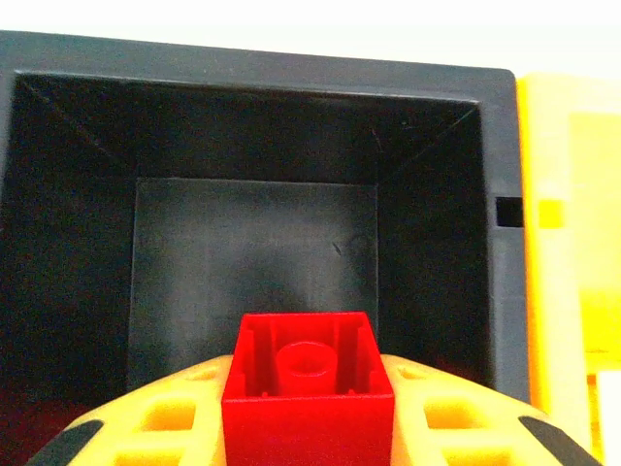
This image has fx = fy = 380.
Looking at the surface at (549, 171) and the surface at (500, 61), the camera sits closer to the surface at (549, 171).
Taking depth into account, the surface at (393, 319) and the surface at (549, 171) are 3 inches apart.
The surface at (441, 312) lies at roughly 4 inches from the camera.
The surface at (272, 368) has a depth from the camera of 3 inches.
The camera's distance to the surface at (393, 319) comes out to 6 inches.
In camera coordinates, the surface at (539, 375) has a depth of 3 inches.
